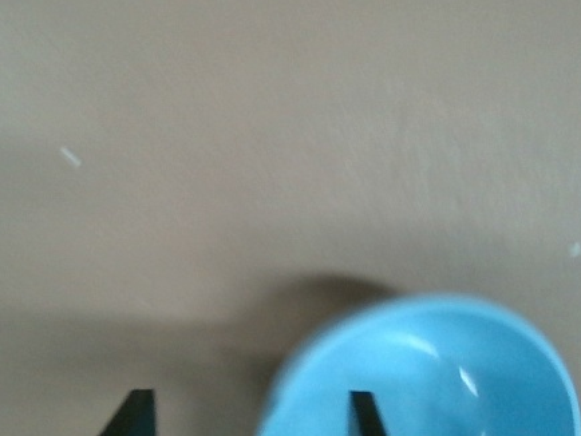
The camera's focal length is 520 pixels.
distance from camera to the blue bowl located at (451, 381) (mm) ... 227
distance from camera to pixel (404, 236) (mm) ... 236
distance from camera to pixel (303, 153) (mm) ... 224
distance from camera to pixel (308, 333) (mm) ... 233
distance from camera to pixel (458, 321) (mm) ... 209
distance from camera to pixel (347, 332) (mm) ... 199
